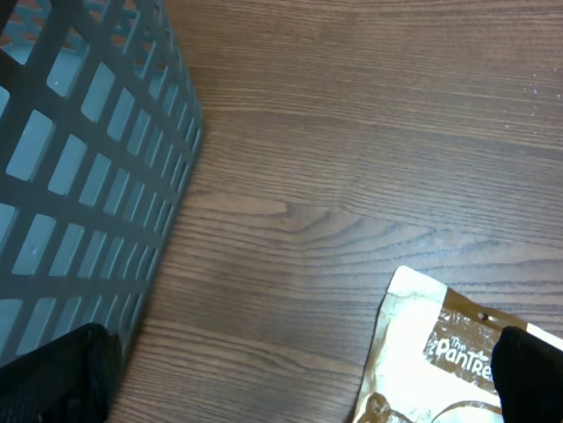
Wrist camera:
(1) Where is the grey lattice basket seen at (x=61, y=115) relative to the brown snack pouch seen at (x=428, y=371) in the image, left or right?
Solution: left
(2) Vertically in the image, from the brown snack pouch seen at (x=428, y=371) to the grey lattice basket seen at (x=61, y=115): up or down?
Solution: up
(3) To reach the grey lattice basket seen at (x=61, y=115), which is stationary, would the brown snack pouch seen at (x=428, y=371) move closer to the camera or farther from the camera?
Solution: closer
